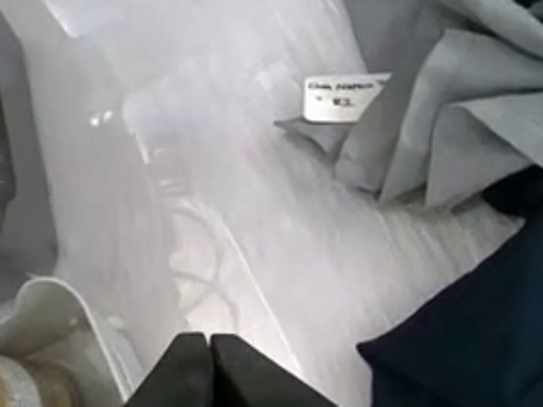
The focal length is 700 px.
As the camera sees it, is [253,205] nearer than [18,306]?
No

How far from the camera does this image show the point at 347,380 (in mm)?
345

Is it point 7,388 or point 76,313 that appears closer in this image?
point 7,388

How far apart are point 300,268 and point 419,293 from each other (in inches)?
2.28

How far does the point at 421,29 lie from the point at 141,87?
15.6 centimetres

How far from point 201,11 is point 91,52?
0.07m

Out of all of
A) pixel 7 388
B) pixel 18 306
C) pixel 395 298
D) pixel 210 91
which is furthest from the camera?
pixel 210 91

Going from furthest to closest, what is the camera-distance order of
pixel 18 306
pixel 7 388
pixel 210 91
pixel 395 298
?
pixel 210 91
pixel 395 298
pixel 18 306
pixel 7 388

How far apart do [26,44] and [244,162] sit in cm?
16.7

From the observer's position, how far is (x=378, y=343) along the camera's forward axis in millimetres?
335

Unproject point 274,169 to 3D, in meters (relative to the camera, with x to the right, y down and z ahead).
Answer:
(0.000, -0.018, 0.384)

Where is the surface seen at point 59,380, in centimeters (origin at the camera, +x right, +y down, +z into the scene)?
(-10.7, 8.9, 33.7)

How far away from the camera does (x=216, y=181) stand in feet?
1.27

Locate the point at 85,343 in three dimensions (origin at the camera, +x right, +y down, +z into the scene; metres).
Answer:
(-0.100, 0.075, 0.364)

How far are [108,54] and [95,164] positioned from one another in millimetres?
72

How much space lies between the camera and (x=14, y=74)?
413 mm

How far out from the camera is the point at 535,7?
0.33 meters

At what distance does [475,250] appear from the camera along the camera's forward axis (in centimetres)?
35.8

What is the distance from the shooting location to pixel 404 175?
34.3cm

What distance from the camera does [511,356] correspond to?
30.1cm

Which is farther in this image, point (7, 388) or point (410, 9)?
point (410, 9)

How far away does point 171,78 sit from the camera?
0.41 meters

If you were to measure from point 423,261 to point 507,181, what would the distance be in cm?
5.2
